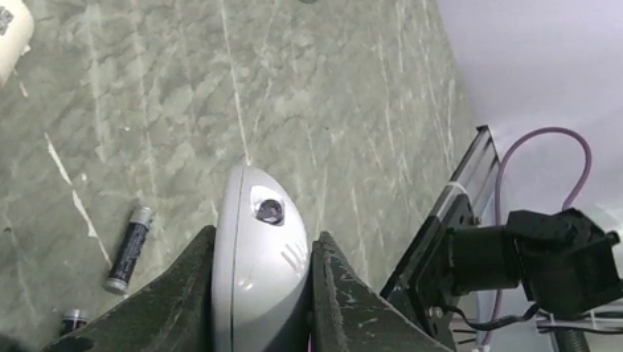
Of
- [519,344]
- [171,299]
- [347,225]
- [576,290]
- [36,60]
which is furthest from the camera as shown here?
[519,344]

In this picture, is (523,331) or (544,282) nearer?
(544,282)

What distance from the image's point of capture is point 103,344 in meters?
0.076

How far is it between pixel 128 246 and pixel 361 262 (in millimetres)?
231

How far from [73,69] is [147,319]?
0.203m

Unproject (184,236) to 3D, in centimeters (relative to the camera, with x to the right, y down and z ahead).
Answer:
(-6.7, 3.2, 29.9)

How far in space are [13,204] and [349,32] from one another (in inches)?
13.68

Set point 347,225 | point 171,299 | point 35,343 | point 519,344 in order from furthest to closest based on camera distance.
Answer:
1. point 519,344
2. point 347,225
3. point 35,343
4. point 171,299

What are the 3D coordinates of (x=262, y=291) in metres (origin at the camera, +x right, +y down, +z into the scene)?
(-0.009, 0.021, 0.103)

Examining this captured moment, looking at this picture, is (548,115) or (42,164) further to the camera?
(548,115)

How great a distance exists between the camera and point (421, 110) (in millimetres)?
615

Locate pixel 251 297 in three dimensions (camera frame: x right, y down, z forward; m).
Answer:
(-0.011, 0.022, 0.102)

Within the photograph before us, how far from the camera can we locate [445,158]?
653 millimetres

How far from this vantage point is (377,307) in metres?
0.096

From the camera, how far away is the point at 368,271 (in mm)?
456

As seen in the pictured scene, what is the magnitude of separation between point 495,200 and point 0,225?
2.206 ft

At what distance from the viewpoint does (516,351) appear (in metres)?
0.745

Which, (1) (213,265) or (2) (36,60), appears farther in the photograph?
(2) (36,60)

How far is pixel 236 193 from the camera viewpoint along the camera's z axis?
0.394 ft

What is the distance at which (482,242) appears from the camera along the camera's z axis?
1.821ft

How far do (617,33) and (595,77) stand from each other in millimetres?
56

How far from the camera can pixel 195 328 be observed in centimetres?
9.4

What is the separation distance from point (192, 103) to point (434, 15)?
1.574 feet
